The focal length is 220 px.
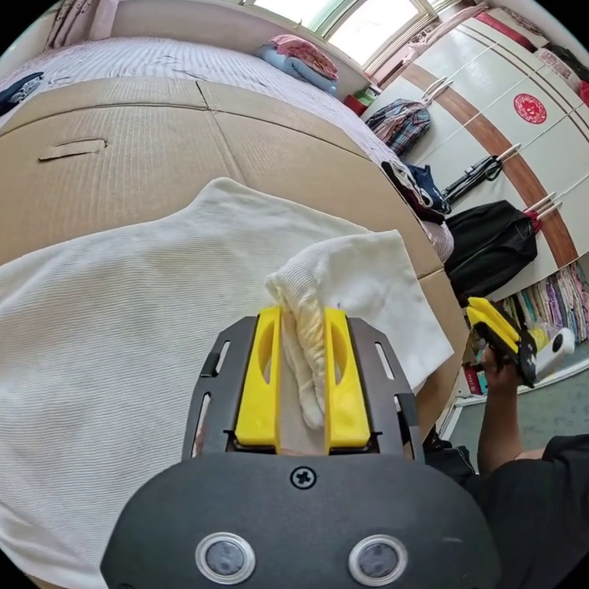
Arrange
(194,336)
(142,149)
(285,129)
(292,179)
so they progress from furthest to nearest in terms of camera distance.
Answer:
1. (285,129)
2. (292,179)
3. (142,149)
4. (194,336)

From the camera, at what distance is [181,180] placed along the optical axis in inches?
11.51

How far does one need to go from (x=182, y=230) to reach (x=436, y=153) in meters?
2.951

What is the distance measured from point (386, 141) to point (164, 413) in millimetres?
3032

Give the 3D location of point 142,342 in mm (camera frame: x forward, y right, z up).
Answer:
(171, -143, -42)

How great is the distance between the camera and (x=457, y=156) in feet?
5.788

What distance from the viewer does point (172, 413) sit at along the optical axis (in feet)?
0.524

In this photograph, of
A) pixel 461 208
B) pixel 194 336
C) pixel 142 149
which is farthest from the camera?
pixel 461 208

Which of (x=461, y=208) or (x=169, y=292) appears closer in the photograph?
(x=169, y=292)

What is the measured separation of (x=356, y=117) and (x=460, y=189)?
52.56 inches

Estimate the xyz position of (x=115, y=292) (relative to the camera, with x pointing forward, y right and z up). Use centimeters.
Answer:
(17.0, -17.3, 0.5)

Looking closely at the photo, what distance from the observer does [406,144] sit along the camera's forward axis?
2.042m

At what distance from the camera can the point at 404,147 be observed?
208.5 centimetres

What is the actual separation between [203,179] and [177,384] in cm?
31.0

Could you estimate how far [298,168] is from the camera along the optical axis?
1.619 ft

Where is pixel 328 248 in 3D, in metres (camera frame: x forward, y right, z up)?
(0.344, 0.054, 0.075)

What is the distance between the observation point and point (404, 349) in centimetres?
38.9

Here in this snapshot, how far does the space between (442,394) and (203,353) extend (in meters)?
0.560

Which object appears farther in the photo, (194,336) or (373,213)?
(373,213)

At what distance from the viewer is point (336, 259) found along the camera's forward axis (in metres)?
0.353

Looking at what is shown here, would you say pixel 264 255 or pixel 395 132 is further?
pixel 395 132

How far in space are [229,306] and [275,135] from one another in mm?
550

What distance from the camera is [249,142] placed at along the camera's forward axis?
0.440 metres
